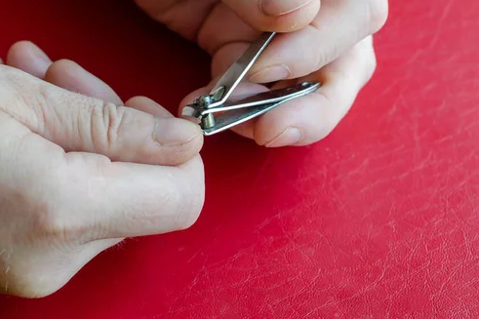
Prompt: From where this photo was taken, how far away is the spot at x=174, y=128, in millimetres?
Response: around 332 millimetres

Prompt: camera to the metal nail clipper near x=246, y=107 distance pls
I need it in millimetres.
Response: around 371 millimetres

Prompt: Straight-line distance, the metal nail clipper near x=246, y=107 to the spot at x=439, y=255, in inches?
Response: around 3.6 inches

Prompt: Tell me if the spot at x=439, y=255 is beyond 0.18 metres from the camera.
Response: yes

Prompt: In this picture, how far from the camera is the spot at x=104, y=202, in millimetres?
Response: around 320 millimetres

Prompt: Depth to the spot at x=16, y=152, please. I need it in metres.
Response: around 0.318 metres

